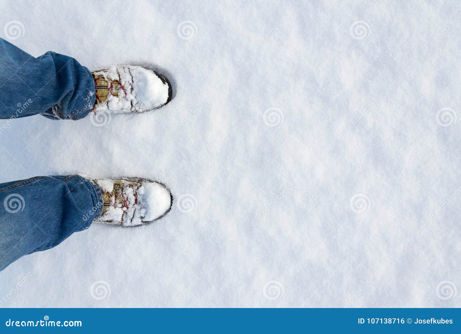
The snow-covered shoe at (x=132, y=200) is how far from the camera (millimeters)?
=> Roughly 1005 mm.
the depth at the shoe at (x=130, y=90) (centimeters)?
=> It's roughly 100.1 cm from the lens.
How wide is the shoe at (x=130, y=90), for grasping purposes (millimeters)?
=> Maybe 108 mm.
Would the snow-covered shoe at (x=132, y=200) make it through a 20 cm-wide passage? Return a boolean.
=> true
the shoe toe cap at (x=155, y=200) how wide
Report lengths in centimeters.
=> Around 8.9 cm across.
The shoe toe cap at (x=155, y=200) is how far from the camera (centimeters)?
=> About 101.8 cm.
